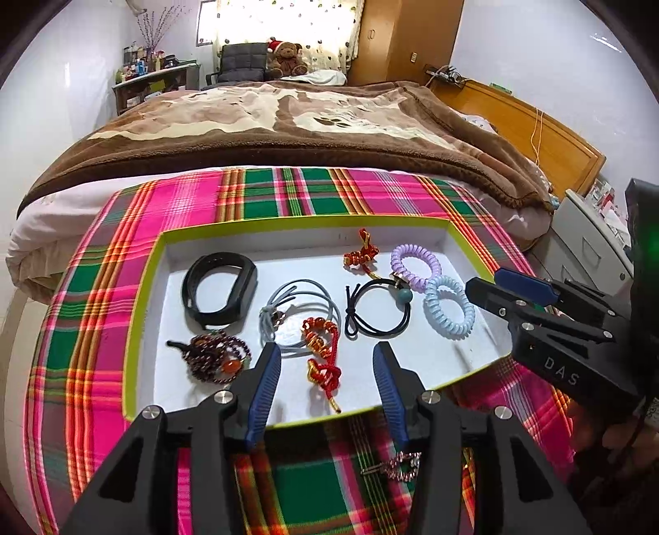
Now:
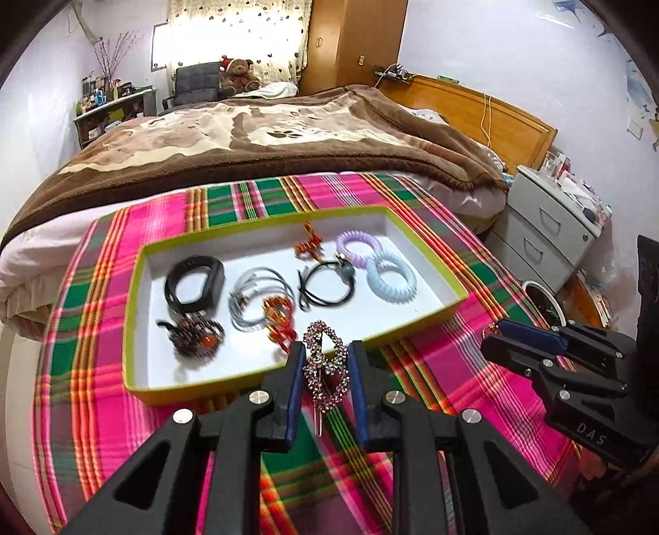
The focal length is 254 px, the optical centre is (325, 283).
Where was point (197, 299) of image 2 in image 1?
[221, 309]
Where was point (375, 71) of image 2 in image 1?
[426, 70]
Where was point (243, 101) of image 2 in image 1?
[289, 84]
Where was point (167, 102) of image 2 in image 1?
[210, 78]
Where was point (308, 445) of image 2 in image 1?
[334, 497]
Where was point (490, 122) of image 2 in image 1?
[540, 138]
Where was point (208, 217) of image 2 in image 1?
[244, 205]
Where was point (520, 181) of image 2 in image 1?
[567, 206]
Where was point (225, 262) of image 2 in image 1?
[260, 264]
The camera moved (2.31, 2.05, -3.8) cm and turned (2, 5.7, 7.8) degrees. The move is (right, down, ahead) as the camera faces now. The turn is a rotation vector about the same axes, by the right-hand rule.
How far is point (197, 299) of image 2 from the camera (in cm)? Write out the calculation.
In image 1: (221, 309)
Lens distortion: too large to triangulate
Estimated depth ≈ 18.4 cm
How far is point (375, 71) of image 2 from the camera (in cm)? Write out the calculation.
In image 1: (426, 70)
Lens distortion: too large to triangulate
Estimated depth ≈ 146.6 cm
